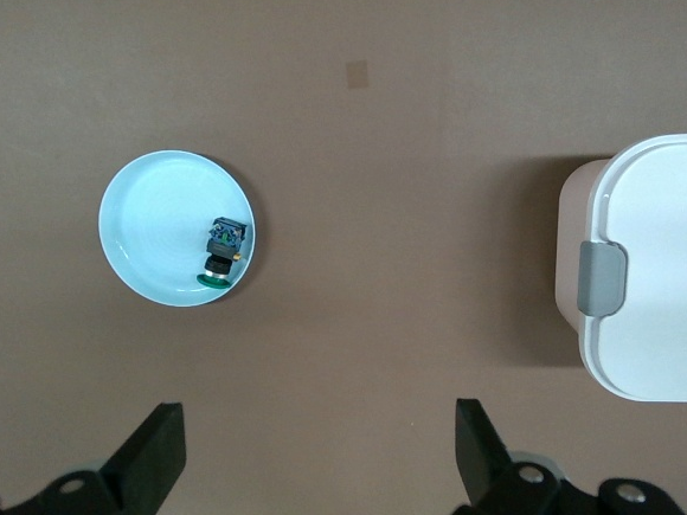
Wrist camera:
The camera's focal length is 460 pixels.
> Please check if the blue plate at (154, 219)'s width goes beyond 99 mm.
yes
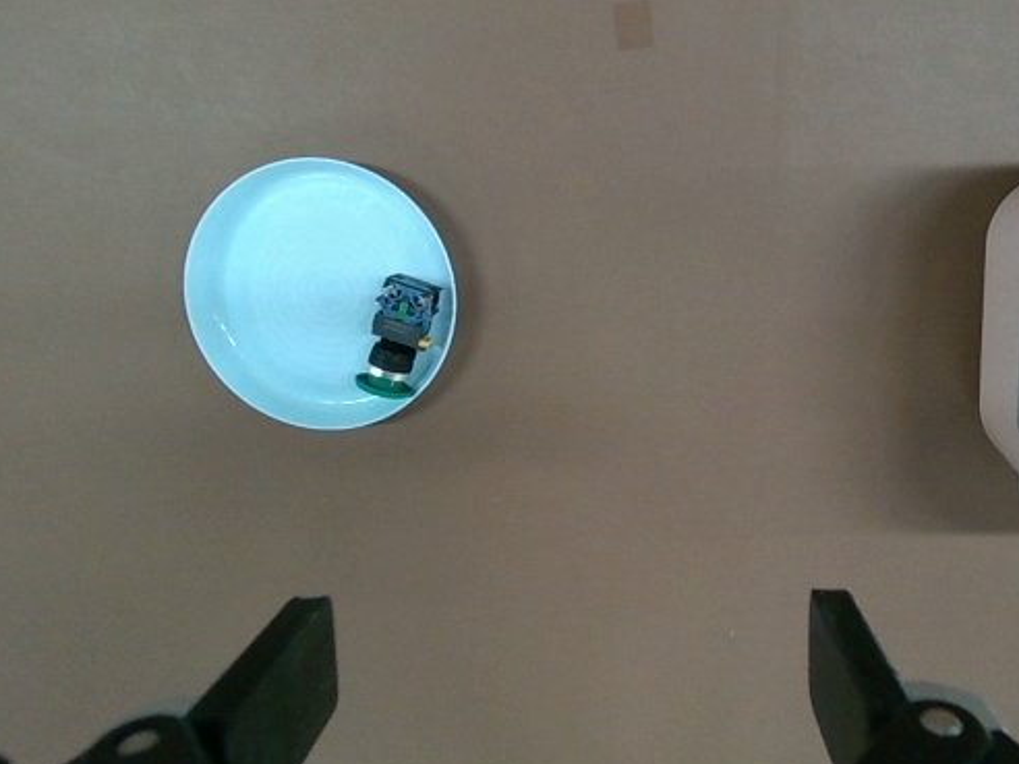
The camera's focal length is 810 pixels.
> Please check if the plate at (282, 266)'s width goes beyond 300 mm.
no
